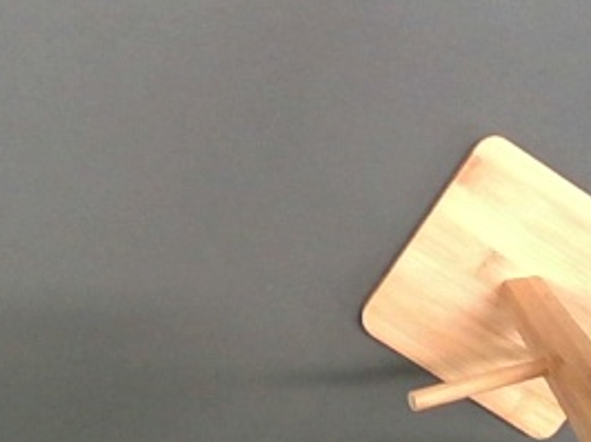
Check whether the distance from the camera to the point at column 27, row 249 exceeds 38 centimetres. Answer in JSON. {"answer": true}
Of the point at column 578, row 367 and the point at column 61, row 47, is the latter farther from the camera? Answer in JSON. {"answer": true}
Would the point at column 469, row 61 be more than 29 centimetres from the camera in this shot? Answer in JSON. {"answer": true}
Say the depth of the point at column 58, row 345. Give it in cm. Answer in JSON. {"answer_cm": 62.3}
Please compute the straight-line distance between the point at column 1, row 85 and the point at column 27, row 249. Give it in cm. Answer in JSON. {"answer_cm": 11.7}
